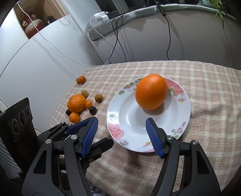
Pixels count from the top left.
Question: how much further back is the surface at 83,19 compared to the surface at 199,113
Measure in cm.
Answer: 29 cm

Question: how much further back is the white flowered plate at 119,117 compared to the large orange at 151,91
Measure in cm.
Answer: 5 cm

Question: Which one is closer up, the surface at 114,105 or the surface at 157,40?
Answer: the surface at 114,105

